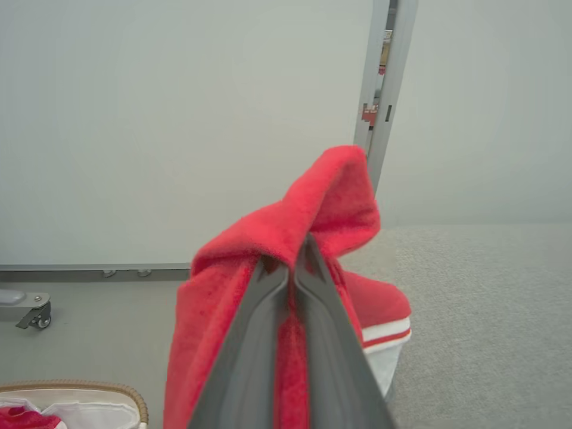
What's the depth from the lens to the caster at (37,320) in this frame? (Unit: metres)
0.650 meters.
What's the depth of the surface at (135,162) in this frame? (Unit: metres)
0.647 meters.
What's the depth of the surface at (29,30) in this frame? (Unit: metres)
0.504 meters.
